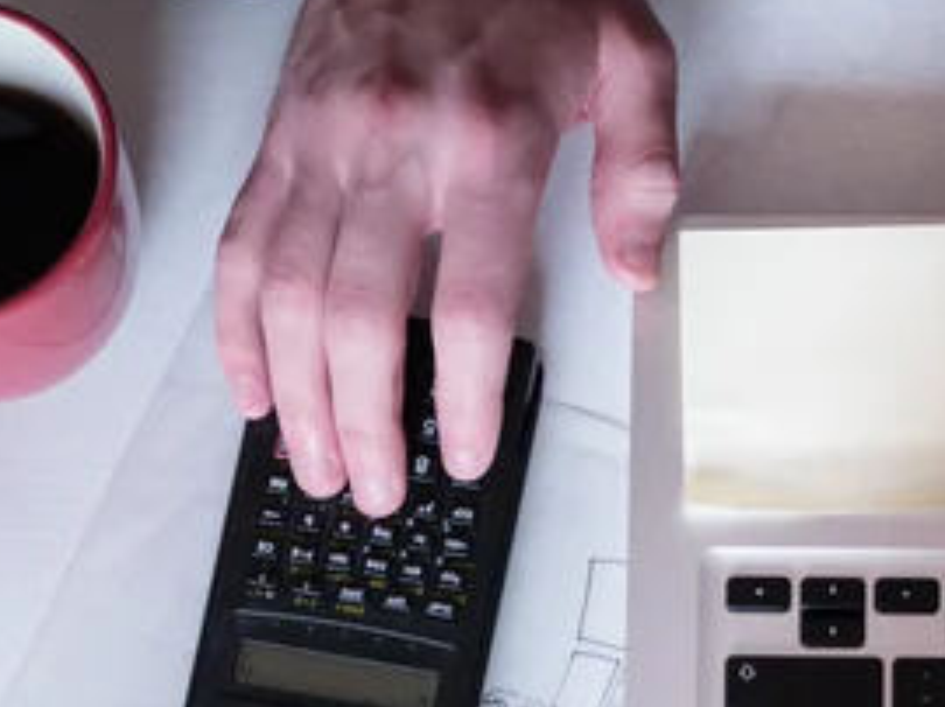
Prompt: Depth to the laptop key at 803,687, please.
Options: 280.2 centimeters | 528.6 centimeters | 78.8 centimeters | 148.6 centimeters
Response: 78.8 centimeters

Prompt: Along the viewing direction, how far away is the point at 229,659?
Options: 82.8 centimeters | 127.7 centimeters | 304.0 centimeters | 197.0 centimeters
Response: 82.8 centimeters

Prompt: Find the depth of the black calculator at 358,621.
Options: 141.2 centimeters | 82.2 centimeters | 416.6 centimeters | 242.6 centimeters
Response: 82.2 centimeters

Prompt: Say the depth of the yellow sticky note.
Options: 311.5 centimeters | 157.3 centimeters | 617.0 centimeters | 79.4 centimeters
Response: 79.4 centimeters

